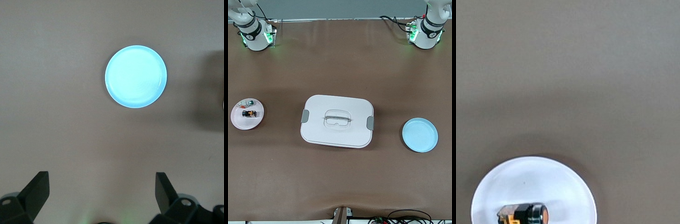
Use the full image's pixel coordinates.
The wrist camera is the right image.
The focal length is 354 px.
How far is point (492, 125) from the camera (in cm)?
50.8
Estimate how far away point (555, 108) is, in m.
0.500
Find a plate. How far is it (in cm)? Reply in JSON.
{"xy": [492, 198], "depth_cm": 52.4}
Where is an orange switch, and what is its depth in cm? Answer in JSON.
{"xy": [525, 217], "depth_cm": 49.5}
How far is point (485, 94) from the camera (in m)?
0.498
